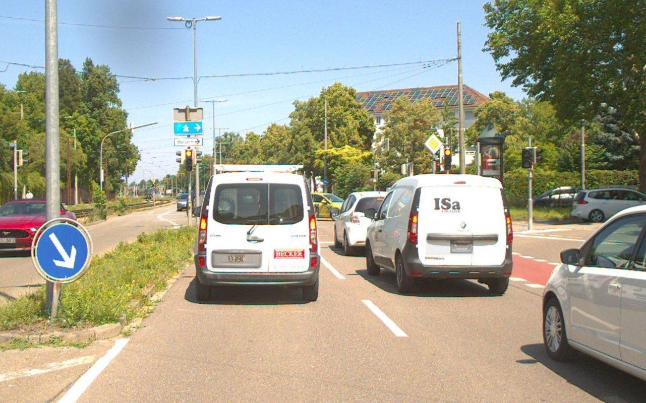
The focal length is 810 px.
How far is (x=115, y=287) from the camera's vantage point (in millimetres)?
10955

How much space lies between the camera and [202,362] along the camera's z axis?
7.32 meters

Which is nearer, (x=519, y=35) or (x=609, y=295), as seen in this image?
(x=609, y=295)

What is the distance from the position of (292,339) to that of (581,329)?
113 inches

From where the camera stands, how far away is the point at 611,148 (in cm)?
6977

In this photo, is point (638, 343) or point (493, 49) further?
point (493, 49)

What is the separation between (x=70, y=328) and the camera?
844 centimetres

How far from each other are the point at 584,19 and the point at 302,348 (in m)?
40.6

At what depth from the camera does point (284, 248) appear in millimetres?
11092

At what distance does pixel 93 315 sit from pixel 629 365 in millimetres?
5481

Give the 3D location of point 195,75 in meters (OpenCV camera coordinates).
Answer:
(-5.50, -5.19, 34.88)

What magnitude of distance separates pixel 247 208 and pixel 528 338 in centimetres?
557

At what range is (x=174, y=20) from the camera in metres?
34.8

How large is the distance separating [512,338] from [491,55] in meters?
41.5

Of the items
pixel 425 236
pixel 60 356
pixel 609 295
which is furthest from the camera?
pixel 425 236

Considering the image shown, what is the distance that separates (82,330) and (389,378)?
342cm

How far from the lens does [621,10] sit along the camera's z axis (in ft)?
135

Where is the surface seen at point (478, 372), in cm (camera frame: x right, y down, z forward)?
(134, 141, 713)

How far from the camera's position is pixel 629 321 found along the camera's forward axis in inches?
250

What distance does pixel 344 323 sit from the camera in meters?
9.56

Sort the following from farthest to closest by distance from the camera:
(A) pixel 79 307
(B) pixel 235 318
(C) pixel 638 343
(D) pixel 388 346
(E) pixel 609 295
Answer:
(B) pixel 235 318
(A) pixel 79 307
(D) pixel 388 346
(E) pixel 609 295
(C) pixel 638 343

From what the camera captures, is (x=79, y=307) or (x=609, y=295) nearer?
(x=609, y=295)

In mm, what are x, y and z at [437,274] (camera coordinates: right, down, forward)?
(1690, 1022, 12134)
